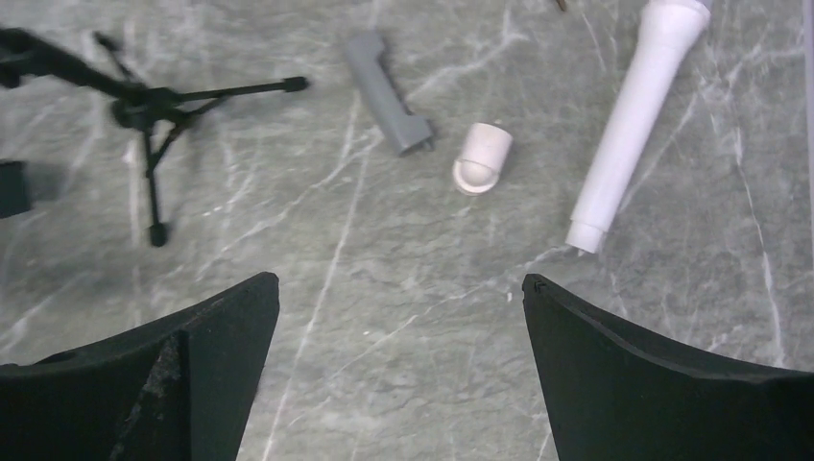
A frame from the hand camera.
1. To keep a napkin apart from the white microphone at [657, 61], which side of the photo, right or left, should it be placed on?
Left.
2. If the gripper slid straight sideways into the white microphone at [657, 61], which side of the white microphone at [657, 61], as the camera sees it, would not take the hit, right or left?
Right.
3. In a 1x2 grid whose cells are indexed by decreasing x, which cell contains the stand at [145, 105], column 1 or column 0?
Column 1.
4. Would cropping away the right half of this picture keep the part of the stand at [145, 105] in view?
Yes.
